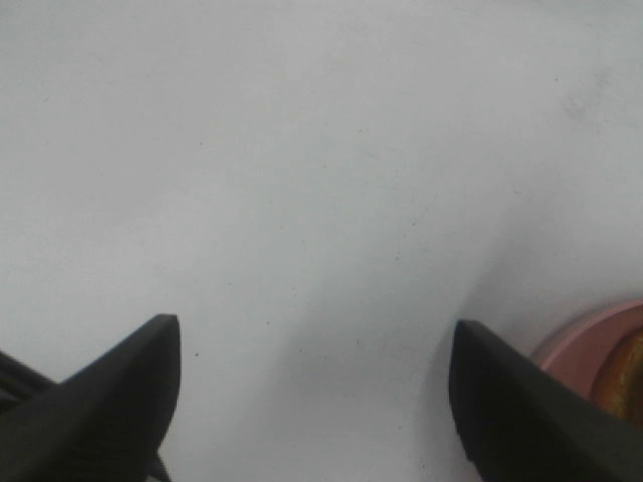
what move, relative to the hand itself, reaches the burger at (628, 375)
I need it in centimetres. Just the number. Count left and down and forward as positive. -15.1, 8.6, 10.0
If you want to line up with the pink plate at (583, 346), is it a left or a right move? right
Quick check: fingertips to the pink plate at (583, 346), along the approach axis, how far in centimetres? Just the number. 11.6
